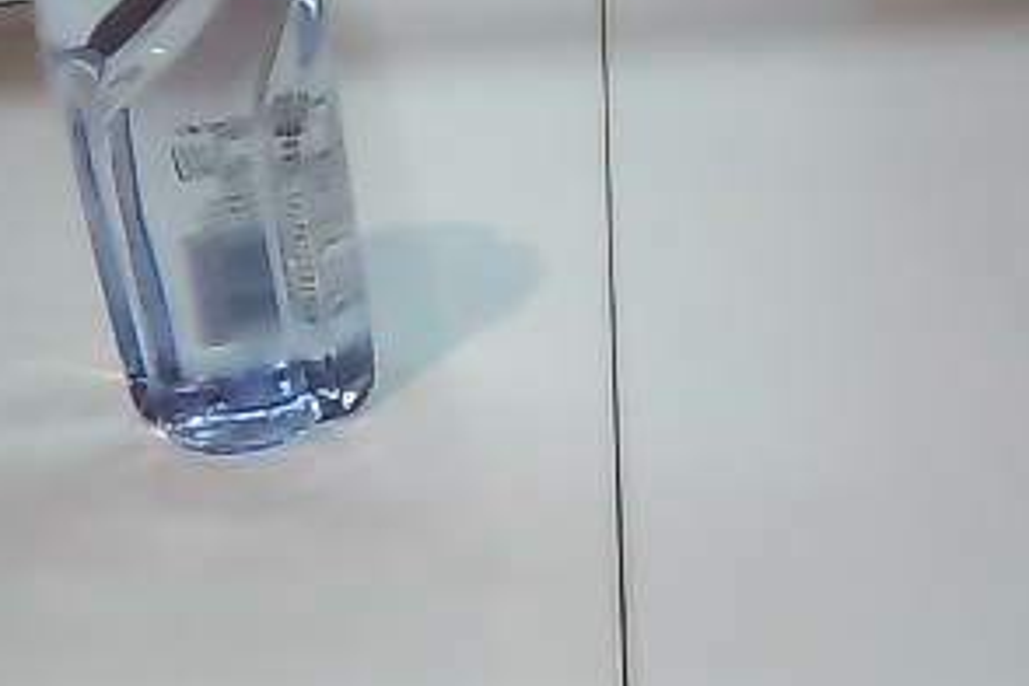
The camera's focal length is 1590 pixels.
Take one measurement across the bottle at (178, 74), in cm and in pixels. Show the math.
Physical span: about 5.9 cm
Edge pixels: (54, 90), (328, 57)
Span in pixels = sqrt((328 - 54)^2 + (90 - 57)^2) = 276 px
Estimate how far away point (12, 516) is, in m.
0.370
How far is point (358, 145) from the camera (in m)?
0.523
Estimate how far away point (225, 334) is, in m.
0.361
